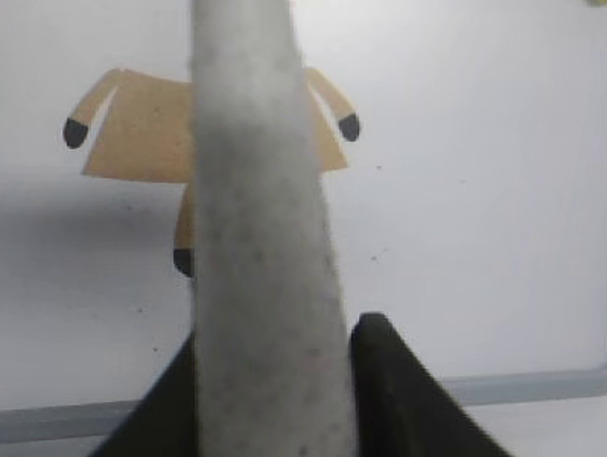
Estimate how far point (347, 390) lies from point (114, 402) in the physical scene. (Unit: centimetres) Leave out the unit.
10.7

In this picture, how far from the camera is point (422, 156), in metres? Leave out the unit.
0.181

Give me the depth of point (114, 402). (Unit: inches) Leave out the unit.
7.3

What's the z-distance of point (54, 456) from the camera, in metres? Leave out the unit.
0.195

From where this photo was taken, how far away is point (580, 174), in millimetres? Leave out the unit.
186

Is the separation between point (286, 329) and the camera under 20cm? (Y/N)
Y

